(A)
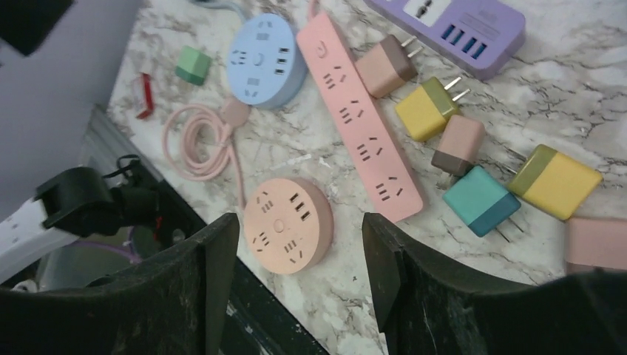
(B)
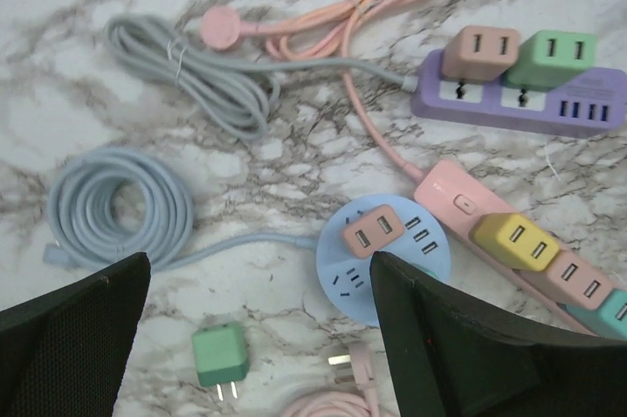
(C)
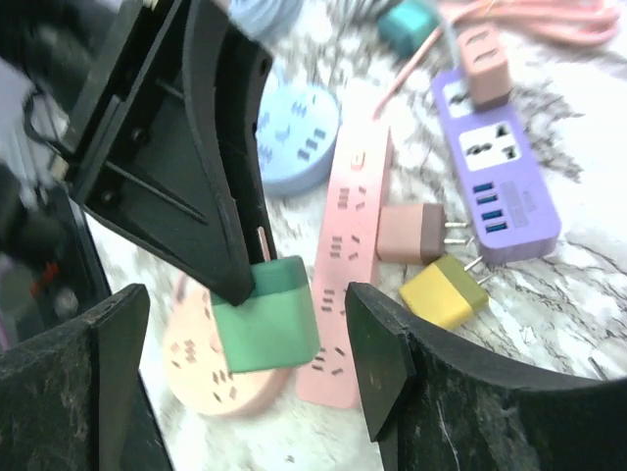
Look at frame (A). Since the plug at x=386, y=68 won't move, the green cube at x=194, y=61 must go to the right in the image to meet it.
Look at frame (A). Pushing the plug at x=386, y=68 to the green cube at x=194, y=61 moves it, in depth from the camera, farther
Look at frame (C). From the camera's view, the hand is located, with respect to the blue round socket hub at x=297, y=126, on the left.
